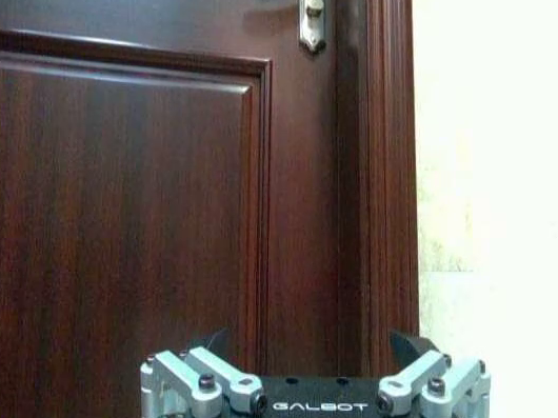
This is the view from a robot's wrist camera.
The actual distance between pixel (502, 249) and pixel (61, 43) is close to 0.702 m.
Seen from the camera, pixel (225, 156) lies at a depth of 0.553 m.
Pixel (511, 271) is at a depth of 0.495 m.
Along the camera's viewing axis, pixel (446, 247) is 0.482 m out.
